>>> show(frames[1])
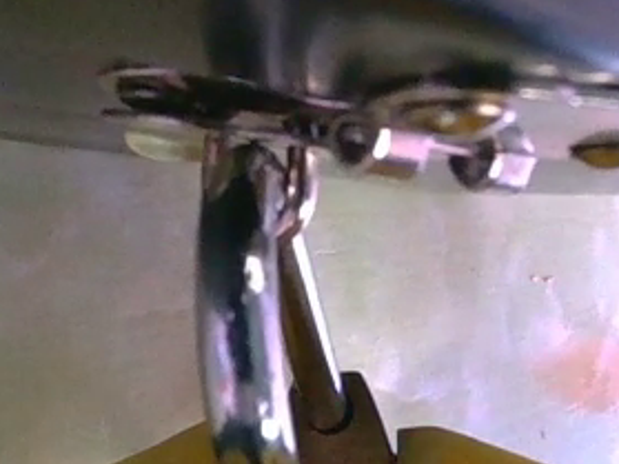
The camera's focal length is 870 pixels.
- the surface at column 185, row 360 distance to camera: 12.7 centimeters
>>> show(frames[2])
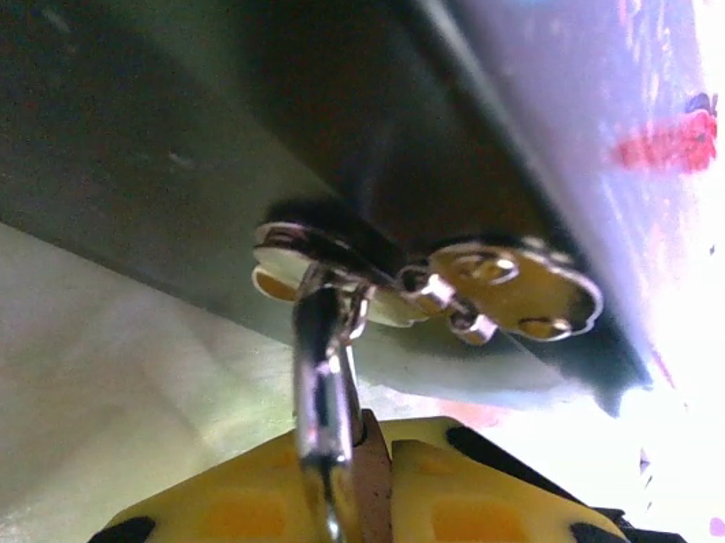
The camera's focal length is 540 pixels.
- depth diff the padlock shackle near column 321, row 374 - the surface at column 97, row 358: -3.4 centimeters
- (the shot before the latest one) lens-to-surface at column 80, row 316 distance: 11.5 centimeters
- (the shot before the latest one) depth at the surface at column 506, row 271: 19.0 centimeters
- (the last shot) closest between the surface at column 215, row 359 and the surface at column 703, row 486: the surface at column 215, row 359
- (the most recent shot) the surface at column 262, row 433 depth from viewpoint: 13.8 centimeters
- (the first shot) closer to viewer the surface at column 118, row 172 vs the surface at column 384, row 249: the surface at column 118, row 172
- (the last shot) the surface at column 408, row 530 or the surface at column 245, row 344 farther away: the surface at column 245, row 344
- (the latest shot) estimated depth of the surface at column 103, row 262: 9.9 centimeters
